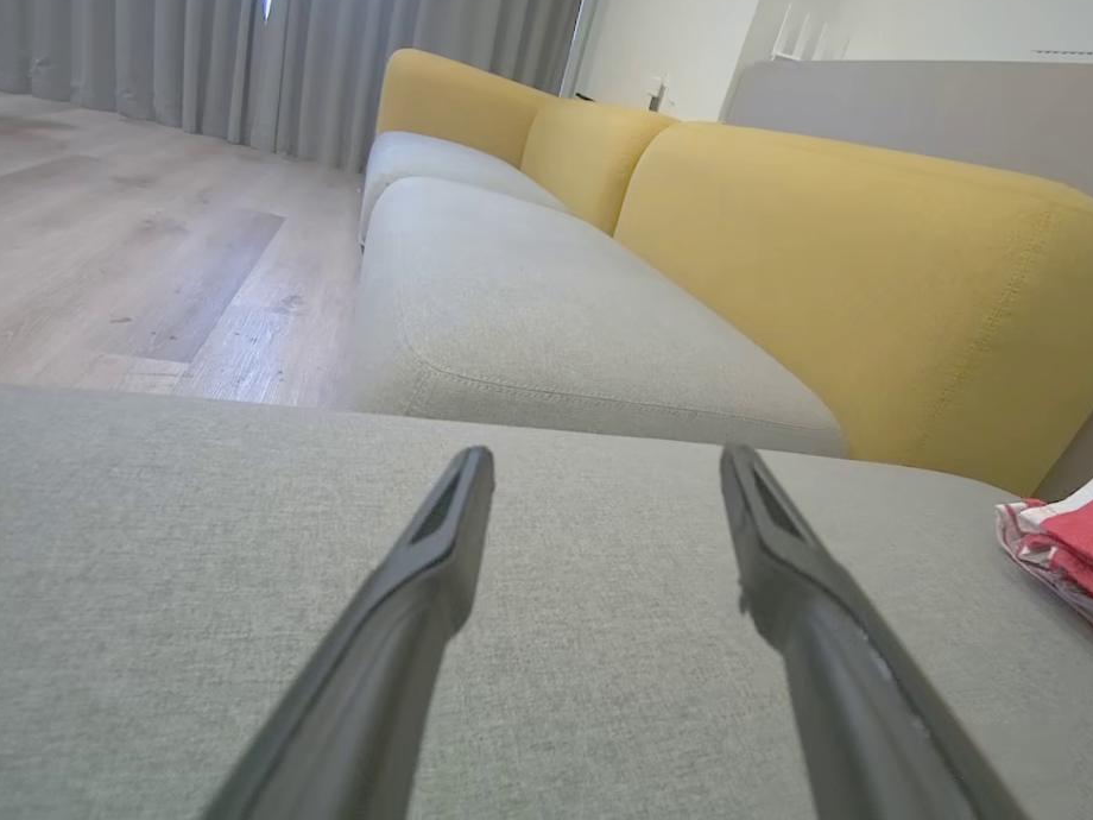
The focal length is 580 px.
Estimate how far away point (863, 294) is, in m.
0.786
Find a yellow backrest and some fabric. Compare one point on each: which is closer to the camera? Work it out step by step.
Yellow backrest: pixel (588, 138), depth ≈ 181.7 cm
Fabric: pixel (932, 281), depth ≈ 69.5 cm
Depths: 69.5 < 181.7
Closer: fabric
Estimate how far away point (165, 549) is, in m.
0.196
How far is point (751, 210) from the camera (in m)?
1.044
